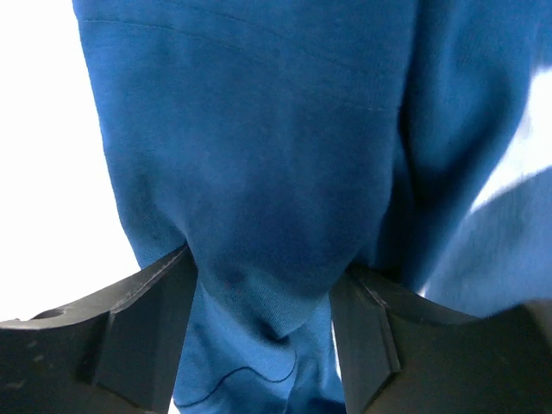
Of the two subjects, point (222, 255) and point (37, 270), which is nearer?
point (222, 255)

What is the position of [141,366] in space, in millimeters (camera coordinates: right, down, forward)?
(-34, 40, 86)

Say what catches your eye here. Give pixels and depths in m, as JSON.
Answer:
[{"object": "t-shirt", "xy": [260, 172], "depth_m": 0.107}]

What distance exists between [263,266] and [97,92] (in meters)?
0.08

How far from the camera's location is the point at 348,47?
3.48 inches

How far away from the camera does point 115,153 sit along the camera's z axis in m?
0.12

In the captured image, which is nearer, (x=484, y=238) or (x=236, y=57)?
(x=236, y=57)

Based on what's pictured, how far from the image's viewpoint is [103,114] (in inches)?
4.31

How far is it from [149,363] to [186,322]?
3.7 centimetres

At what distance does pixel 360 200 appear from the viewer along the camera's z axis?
0.11m

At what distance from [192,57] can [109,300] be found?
7.2 centimetres

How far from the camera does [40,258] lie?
147 millimetres

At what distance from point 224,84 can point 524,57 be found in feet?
0.28

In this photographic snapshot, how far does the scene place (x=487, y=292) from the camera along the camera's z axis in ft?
0.45

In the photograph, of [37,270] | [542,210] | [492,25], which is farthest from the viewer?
[37,270]

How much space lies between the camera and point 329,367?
16.0 centimetres

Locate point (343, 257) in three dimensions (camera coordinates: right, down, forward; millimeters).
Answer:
(24, 15, 114)

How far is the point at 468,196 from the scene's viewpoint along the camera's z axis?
11.2 cm
